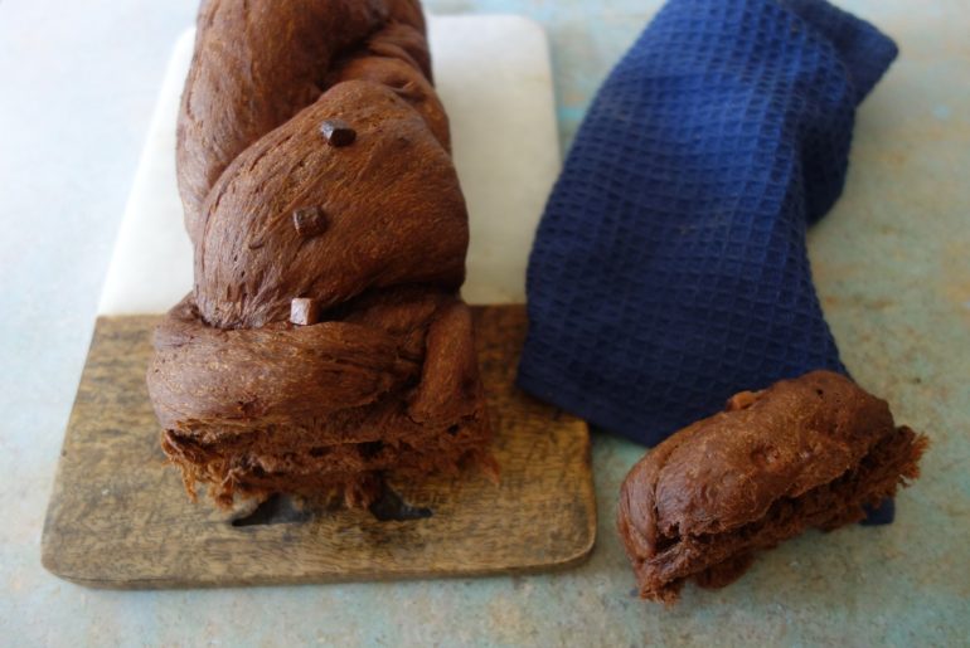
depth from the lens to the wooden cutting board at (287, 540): 44 centimetres
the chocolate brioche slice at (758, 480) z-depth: 39 centimetres
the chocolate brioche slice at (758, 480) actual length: 10 centimetres
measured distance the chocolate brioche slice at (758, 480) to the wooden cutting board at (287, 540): 17 centimetres
